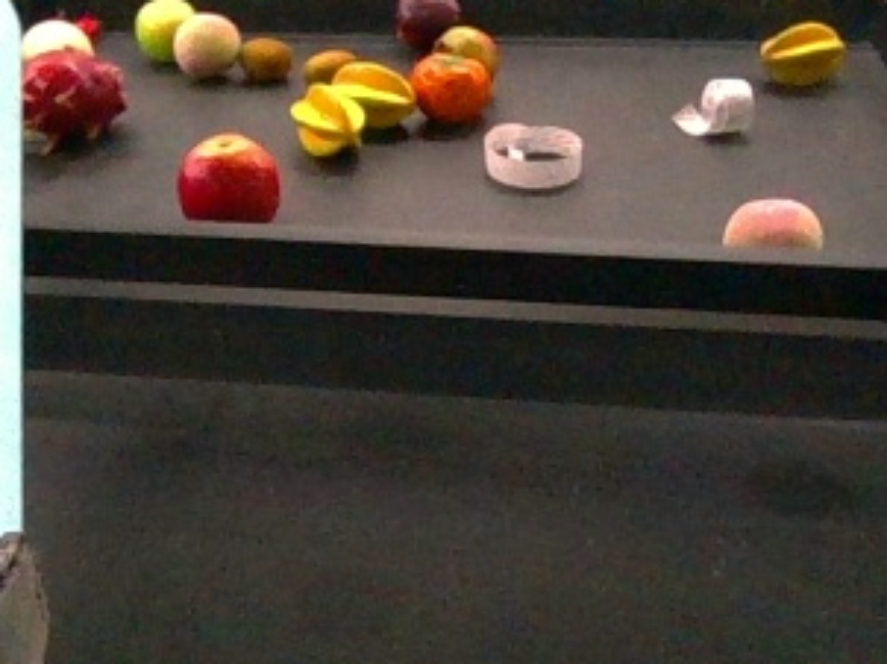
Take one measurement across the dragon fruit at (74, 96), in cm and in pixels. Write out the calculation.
Physical span ≈ 9.1 cm
Opposite edges: (74, 51), (74, 136)
Apparent span = 136 − 51 = 85 px
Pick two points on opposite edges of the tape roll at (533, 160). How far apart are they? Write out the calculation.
Physical span ≈ 9.3 cm
Opposite edges: (486, 157), (580, 157)
Apparent span = 580 − 486 = 94 px
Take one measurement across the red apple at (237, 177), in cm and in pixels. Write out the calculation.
Physical span ≈ 9.0 cm
Opposite edges: (177, 177), (277, 177)
Apparent span = 277 − 177 = 100 px
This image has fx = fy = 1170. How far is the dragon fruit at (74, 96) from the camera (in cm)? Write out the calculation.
Depth = focal length × physical span / apparent span = 1170 × 9.1 / 85 = 125.3 cm
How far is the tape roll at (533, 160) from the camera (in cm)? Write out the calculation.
Depth = focal length × physical span / apparent span = 1170 × 9.3 / 94 = 115.8 cm
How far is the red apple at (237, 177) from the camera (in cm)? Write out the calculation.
Depth = focal length × physical span / apparent span = 1170 × 9.0 / 100 = 105.3 cm
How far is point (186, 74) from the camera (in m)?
1.416
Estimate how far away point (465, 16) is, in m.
1.522
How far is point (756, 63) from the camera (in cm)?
140.7
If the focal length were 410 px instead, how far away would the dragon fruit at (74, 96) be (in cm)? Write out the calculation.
Depth = focal length × physical span / apparent span = 410 × 9.1 / 85 = 43.9 cm
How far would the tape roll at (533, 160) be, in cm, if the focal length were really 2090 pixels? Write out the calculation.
Depth = focal length × physical span / apparent span = 2090 × 9.3 / 94 = 206.8 cm
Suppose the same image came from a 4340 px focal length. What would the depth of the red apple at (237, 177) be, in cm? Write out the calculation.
Depth = focal length × physical span / apparent span = 4340 × 9.0 / 100 = 390.6 cm
